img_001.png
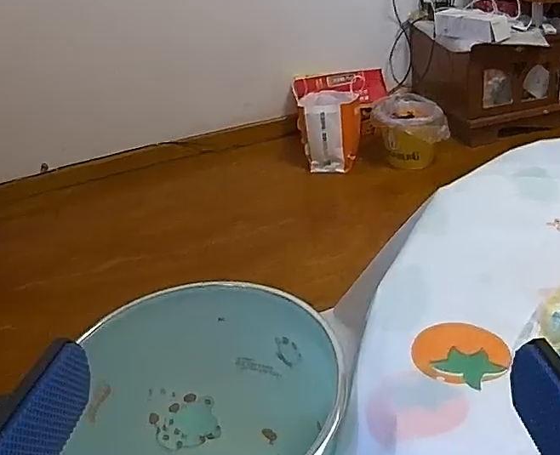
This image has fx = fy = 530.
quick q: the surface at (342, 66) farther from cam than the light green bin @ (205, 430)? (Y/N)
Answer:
Y
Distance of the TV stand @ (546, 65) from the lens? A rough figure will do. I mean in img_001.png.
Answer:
1.8 m
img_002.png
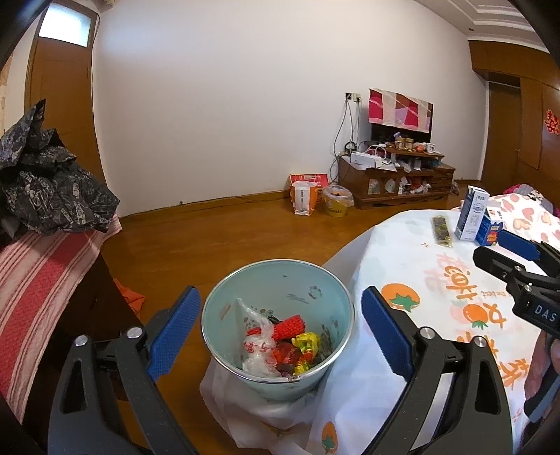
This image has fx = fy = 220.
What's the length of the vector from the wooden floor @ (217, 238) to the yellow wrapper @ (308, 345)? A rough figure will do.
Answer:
1.4 m
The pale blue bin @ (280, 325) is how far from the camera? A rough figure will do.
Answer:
0.4 m
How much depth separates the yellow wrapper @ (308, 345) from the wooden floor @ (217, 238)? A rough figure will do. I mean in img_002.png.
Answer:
1.3 m
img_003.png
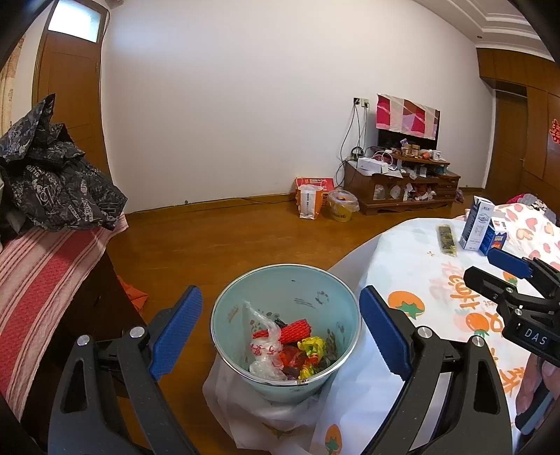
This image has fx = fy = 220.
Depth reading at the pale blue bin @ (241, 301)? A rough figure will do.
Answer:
0.4 m
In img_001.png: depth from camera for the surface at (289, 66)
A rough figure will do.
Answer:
2.0 m
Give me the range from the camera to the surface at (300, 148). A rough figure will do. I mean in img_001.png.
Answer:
2.1 m
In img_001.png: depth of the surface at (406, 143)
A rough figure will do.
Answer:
1.7 m
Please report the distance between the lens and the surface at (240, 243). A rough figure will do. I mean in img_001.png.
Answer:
1.6 m
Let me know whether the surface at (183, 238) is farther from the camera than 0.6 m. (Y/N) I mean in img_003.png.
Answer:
Y
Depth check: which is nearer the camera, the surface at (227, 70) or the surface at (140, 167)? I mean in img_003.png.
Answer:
the surface at (227, 70)
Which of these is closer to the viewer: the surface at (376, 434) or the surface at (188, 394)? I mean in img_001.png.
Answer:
the surface at (376, 434)
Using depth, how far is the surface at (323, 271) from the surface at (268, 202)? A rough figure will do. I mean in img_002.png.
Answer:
1.8 m
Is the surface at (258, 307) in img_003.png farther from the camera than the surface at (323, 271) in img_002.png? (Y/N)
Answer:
Y
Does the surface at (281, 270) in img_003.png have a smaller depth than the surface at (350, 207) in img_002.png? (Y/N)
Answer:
Y
